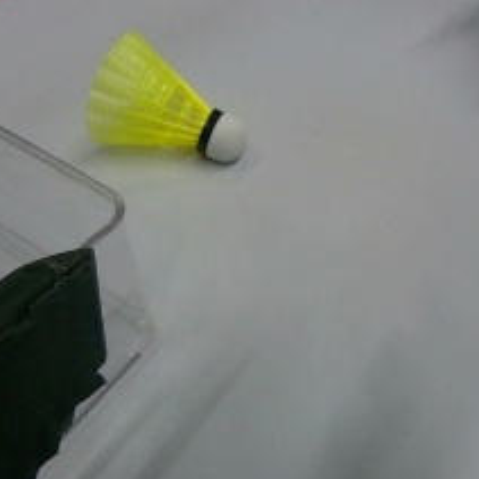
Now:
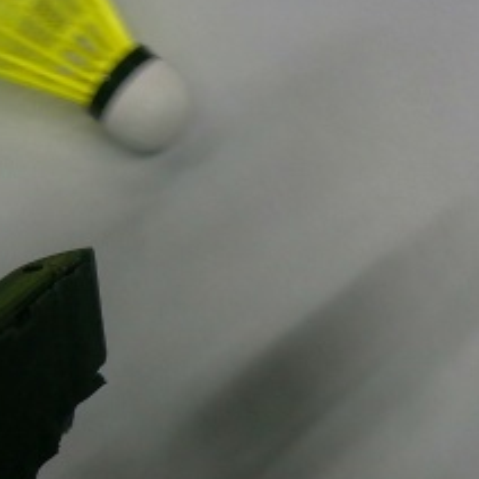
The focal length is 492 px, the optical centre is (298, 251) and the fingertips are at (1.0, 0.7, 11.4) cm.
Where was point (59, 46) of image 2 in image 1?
[180, 119]
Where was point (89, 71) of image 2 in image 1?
[195, 128]
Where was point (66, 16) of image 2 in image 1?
[180, 105]
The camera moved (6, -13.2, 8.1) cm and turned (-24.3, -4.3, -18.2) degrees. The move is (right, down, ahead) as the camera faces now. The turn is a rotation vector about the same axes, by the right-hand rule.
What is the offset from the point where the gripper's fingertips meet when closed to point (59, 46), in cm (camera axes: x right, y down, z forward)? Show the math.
In image 1: (180, 119)
Lens distortion: small
With the camera's turn undone = (180, 119) rotated by (24.3, 4.3, 18.2) degrees = (290, -180)
Parallax in x = 290 - 59 = 231 px
Pixels from centre = 290 - 298 = -8 px
Depth = (focal length * move right - pixels from centre * move ahead) / parallax = (492 * 6 - (-8) * 8.1) / 231 = (2952 - (-64.8)) / 231 = 3016.8 / 231 = 13.1 cm
Right of the camera = (x - centre x) * depth / focal length = (59 - 298) * 13.1 / 492 = -6.4 cm
Down from the camera = (y - centre y) * depth / focal length = (46 - 251) * 13.1 / 492 = -5.5 cm
From the fingertips = (right, down, depth) - fingertips = (-6.4, -5.5, 13.1) - (1.0, 0.7, 11.4) = (-7.4, -6.2, 1.7) cm
Between the fingers? no
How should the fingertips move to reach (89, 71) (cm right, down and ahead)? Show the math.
In image 1: (195, 128)
Lens distortion: small
With the camera's turn undone = (195, 128) rotated by (24.3, 4.3, 18.2) degrees = (304, -161)
Parallax in y = -161 - 71 = -232 px
Pixels from centre = -161 - 251 = -412 px
Depth = (focal length * move down - pixels from centre * move ahead) / parallax = (492 * (-13.2) - (-412) * 8.1) / (-232) = (-6494.4 - (-3337.2)) / (-232) = -3157.2 / (-232) = 13.6 cm
Right of the camera = (x - centre x) * depth / focal length = (89 - 298) * 13.6 / 492 = -5.8 cm
Down from the camera = (y - centre y) * depth / focal length = (71 - 251) * 13.6 / 492 = -5.0 cm
From the fingertips = (right, down, depth) - fingertips = (-5.8, -5.0, 13.6) - (1.0, 0.7, 11.4) = (-6.8, -5.7, 2.2) cm
Between the fingers? no
